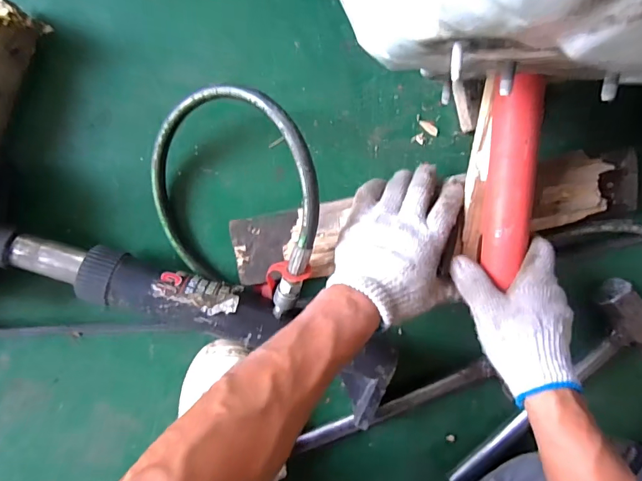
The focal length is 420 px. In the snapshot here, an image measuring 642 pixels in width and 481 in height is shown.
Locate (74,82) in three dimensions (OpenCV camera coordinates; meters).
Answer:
(-0.264, -0.168, 0.452)

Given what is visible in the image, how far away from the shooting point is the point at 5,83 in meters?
0.433

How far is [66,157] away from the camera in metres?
0.459

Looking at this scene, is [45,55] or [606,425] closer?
[45,55]

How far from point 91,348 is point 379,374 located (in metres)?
0.344

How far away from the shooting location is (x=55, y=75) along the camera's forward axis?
449mm

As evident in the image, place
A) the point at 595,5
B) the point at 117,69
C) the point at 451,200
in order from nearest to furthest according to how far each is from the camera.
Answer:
the point at 595,5
the point at 451,200
the point at 117,69

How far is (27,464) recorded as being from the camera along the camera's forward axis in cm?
53.3

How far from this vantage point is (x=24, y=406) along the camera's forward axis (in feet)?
1.702

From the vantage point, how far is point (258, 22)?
18.14 inches

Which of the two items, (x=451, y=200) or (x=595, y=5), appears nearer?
(x=595, y=5)

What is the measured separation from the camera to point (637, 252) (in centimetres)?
53.7

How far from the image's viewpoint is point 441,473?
543 millimetres

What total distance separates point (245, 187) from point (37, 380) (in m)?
0.350

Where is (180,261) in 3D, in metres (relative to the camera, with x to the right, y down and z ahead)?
(-0.162, 0.025, 0.489)

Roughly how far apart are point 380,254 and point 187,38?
12.33 inches

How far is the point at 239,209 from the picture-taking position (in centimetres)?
48.7

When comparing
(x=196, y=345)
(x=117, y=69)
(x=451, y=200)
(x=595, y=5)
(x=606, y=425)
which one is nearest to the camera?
(x=595, y=5)

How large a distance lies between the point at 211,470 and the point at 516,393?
0.252m

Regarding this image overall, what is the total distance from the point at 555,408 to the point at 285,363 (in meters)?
0.212

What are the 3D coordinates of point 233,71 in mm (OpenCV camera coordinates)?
(-97, -187, 468)

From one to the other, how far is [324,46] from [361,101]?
0.072 metres
